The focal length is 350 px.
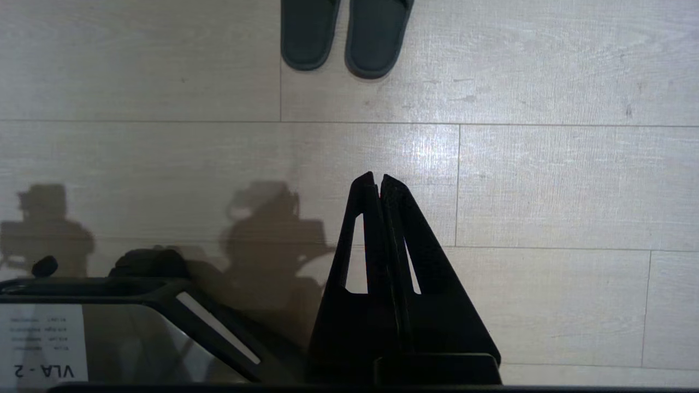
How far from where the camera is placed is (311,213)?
0.565 metres

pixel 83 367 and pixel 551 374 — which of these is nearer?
pixel 83 367

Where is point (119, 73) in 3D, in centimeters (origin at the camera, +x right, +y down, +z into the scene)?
(-37.2, -19.7, 55.6)

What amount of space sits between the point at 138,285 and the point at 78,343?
71mm

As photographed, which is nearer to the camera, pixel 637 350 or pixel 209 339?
pixel 209 339

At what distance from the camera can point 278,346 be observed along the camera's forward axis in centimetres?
57.2

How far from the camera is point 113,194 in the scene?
574 mm

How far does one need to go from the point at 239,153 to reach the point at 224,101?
0.085 metres

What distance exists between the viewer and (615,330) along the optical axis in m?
0.561

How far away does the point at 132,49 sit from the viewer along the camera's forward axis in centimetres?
55.1

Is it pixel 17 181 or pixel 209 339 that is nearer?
pixel 209 339

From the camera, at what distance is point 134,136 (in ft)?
1.853

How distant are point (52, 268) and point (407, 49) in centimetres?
56.2

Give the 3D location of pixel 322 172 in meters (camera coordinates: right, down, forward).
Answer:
(-0.048, -0.038, 0.559)

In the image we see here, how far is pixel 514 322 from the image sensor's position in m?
0.566

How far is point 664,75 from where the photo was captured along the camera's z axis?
523 millimetres

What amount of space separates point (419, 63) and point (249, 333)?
0.448 m

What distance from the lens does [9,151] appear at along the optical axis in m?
0.572

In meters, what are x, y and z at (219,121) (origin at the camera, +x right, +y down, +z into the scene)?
(-0.212, -0.119, 0.558)

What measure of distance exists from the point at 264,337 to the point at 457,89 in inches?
19.58

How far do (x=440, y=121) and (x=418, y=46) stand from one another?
0.118 meters
